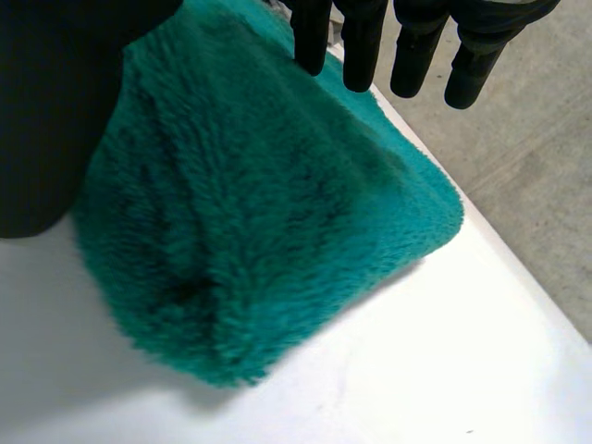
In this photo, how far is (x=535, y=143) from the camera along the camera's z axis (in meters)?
0.591

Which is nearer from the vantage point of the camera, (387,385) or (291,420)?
(291,420)

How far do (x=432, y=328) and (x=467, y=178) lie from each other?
52.8 cm

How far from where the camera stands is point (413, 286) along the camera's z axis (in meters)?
0.221

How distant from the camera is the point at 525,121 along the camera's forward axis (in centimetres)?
60.0

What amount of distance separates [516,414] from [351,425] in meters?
0.143

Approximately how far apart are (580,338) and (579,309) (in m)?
0.049

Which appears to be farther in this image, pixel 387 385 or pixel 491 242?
pixel 491 242

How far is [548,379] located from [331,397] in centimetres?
25.5

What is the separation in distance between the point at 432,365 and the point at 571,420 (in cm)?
16.7

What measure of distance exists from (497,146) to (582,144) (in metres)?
0.117

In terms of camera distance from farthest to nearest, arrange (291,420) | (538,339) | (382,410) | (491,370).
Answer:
(538,339), (491,370), (382,410), (291,420)

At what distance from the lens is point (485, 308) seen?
28.7 centimetres

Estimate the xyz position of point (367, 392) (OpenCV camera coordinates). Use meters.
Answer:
(0.028, 0.065, 0.136)

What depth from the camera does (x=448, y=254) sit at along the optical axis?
12.23 inches

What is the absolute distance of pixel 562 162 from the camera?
0.566 meters

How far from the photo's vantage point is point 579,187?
552 millimetres

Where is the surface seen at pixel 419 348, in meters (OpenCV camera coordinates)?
(0.063, 0.064, 0.181)

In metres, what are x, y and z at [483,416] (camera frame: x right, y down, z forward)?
(0.095, 0.098, 0.179)

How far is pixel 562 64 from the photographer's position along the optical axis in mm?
571

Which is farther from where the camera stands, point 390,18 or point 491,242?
point 390,18

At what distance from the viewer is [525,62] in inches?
23.76

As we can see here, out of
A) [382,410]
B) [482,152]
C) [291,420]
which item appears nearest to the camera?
[291,420]
